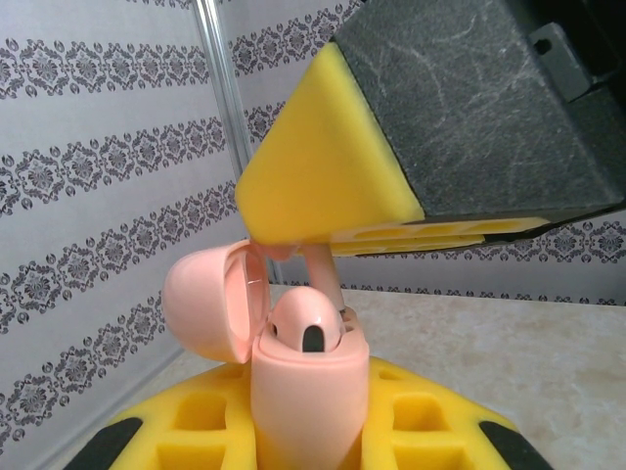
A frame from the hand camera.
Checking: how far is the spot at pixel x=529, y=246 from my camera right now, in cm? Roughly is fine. 64
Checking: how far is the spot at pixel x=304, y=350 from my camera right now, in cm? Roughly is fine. 6
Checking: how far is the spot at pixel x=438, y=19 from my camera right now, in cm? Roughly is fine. 6
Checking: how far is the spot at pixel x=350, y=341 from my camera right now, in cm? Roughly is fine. 7
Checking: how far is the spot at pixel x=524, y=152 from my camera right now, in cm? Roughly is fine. 6
